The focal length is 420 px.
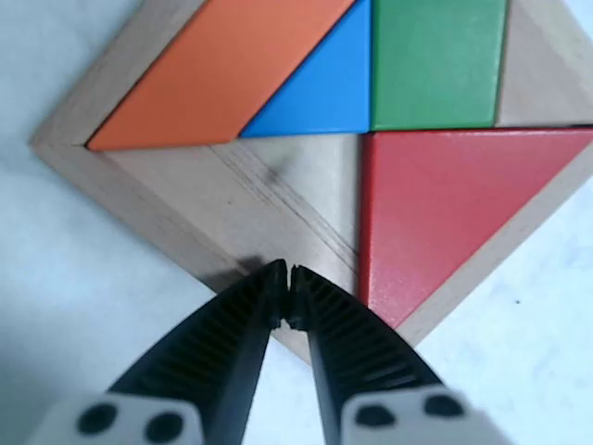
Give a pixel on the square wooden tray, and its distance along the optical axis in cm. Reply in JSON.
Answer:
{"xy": [177, 218], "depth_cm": 13.0}

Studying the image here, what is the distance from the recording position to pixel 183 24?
0.11 metres

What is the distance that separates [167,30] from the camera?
0.11m

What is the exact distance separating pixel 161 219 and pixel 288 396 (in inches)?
3.16

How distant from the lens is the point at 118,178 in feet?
0.39

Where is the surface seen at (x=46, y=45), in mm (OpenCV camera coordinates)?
(-68, -47, 110)

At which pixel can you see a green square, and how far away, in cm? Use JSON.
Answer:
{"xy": [435, 60], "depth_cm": 12.7}

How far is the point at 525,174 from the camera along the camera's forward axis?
0.14 m

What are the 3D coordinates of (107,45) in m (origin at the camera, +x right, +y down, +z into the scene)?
(-0.053, -0.047, 0.112)

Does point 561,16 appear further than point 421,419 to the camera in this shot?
Yes

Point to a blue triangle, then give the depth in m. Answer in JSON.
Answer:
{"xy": [320, 93], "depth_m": 0.124}

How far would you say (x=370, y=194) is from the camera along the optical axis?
0.444 ft

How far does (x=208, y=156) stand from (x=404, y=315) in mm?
86

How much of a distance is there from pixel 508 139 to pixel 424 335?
7.3cm

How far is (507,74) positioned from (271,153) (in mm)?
78

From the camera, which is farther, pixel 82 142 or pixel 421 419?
pixel 82 142

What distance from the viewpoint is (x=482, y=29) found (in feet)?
0.41

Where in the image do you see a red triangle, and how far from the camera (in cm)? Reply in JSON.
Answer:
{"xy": [445, 205], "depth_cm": 14.0}

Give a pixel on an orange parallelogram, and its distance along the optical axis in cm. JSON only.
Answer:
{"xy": [218, 69], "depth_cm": 11.6}

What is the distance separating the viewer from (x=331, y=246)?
143 millimetres

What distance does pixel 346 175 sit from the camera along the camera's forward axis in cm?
13.7
